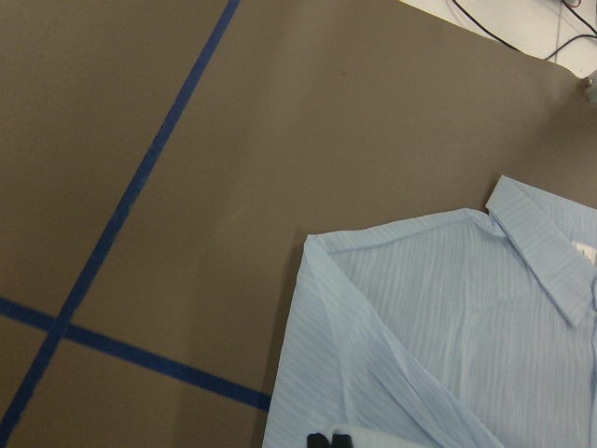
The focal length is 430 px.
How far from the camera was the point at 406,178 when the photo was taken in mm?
380

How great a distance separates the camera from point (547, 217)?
15.52 inches

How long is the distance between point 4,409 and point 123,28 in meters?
0.305

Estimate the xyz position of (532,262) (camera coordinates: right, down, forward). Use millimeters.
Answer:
(202, 31, 375)

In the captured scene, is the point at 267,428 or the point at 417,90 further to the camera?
the point at 417,90

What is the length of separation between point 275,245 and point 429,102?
0.210 metres

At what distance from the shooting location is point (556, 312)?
36.5 cm

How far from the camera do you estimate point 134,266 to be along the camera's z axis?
309 mm

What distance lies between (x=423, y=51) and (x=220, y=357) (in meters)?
0.346

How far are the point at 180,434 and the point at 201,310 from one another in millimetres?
80

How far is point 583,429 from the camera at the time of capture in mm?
333

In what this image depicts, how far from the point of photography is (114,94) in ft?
1.152

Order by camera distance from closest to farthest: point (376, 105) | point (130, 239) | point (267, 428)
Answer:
1. point (267, 428)
2. point (130, 239)
3. point (376, 105)

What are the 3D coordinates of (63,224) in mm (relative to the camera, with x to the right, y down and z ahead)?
(-168, -2, 310)

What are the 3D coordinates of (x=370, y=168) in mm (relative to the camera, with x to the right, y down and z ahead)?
(62, -50, 376)

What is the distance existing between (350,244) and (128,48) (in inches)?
9.85

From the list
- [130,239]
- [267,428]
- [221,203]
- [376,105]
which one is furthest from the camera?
[376,105]

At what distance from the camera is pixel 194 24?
0.390 m

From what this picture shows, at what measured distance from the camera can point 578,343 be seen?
1.176 ft

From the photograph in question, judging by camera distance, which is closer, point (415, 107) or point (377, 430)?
point (377, 430)

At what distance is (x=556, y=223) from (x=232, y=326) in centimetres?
30.3

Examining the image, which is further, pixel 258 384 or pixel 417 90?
pixel 417 90

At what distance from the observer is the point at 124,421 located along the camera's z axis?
275mm
